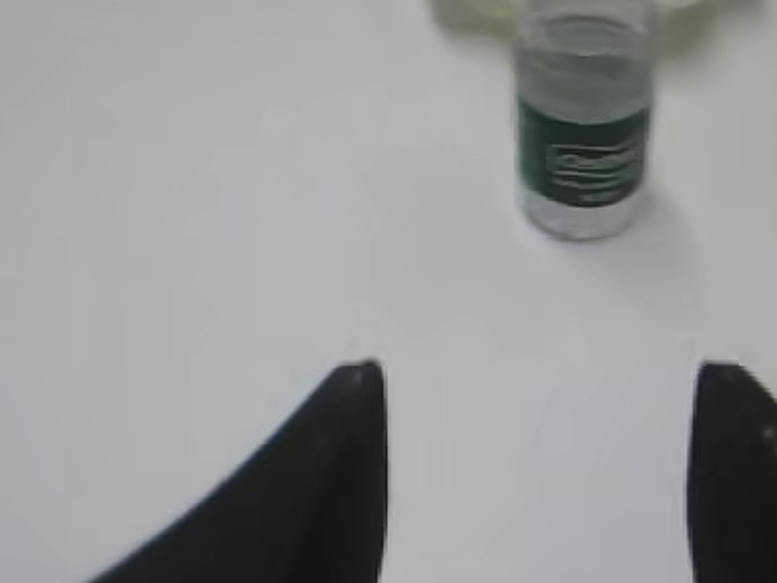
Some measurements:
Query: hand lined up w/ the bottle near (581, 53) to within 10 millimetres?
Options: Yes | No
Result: No
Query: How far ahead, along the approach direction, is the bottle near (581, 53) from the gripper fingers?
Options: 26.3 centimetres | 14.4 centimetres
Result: 26.3 centimetres
